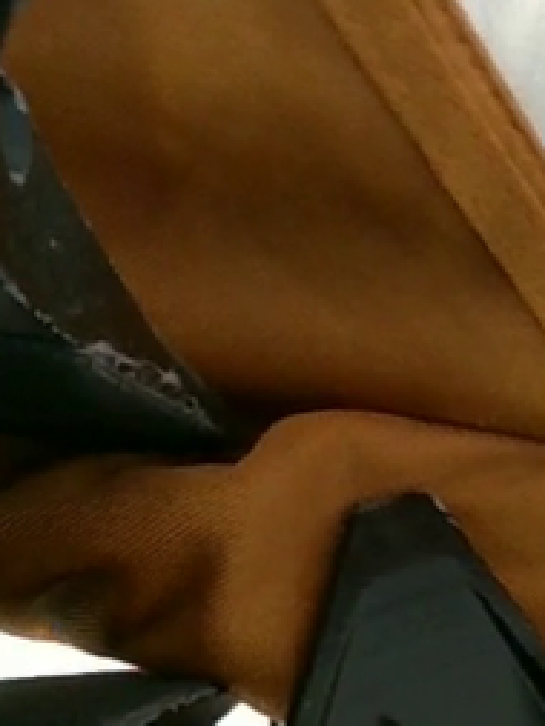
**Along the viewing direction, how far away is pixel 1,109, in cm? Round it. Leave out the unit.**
8

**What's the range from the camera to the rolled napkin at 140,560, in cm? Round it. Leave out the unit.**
13

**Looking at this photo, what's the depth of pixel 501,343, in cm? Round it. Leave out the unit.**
14

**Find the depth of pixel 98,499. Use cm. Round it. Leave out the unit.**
13

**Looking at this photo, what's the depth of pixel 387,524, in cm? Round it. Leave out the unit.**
13

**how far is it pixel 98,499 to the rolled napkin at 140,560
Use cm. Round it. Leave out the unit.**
1

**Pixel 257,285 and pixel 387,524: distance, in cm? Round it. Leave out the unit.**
3

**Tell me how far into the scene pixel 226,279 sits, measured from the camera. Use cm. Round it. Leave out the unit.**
14

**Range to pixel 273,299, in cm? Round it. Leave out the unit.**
14

